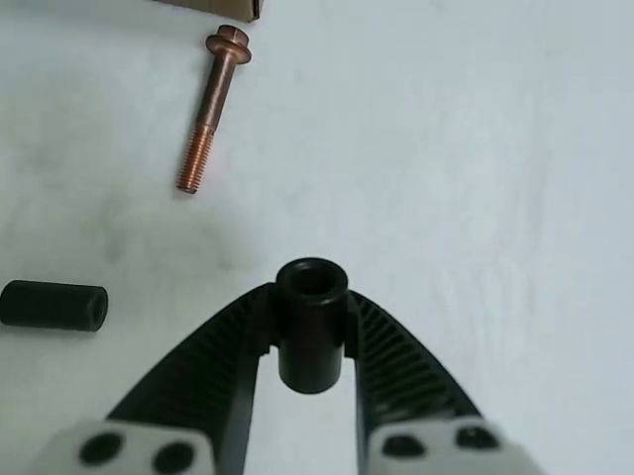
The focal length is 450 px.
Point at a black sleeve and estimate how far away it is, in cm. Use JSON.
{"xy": [52, 306], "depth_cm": 17.3}
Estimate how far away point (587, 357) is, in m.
0.203
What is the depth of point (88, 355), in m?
0.186
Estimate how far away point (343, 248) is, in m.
0.204
